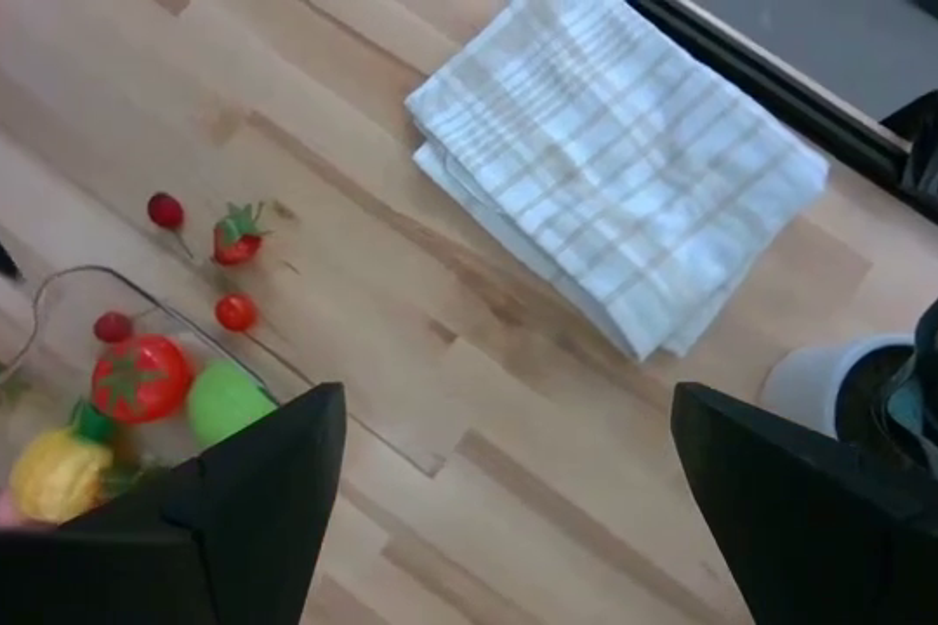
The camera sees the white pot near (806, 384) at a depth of 338 mm.
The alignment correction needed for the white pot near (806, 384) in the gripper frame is 191 mm to the right and 105 mm down.
